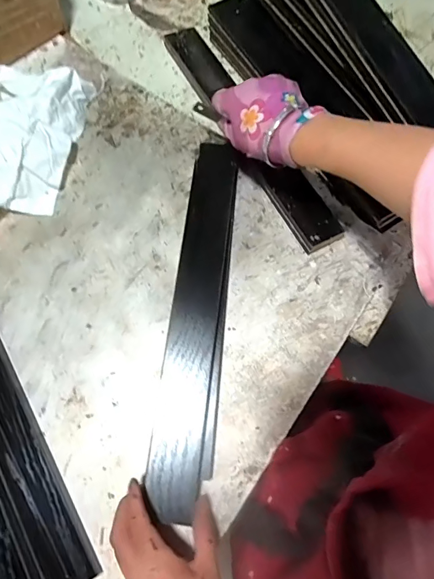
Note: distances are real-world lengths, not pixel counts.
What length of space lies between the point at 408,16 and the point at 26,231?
2.215 feet

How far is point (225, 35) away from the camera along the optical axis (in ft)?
1.806

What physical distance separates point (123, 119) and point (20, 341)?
0.323 meters

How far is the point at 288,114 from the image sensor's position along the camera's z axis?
0.367m

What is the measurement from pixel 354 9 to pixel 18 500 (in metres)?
0.610

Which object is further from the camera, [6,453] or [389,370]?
[389,370]

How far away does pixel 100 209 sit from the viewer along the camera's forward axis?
48.6 cm

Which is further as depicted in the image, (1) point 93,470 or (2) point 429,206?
(1) point 93,470

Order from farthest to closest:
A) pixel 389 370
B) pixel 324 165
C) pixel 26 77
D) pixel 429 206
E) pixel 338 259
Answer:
pixel 389 370 → pixel 26 77 → pixel 338 259 → pixel 324 165 → pixel 429 206

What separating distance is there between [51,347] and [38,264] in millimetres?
104

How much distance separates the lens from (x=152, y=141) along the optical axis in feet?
1.699

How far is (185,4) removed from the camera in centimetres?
62.2

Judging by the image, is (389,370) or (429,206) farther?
(389,370)

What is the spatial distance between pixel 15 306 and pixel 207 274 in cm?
22.7

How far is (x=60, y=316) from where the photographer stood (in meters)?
0.444

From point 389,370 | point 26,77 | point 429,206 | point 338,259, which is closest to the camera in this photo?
point 429,206

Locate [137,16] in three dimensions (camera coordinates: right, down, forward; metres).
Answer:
(-0.126, -0.433, 0.610)

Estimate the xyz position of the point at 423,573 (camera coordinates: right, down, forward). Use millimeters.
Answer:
(98, 135, 183)

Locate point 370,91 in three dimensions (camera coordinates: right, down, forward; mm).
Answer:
(169, -217, 422)

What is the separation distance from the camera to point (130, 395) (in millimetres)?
420

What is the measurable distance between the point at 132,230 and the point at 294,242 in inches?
7.92

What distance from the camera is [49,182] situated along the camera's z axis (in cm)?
48.1

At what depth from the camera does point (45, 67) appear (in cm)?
56.1
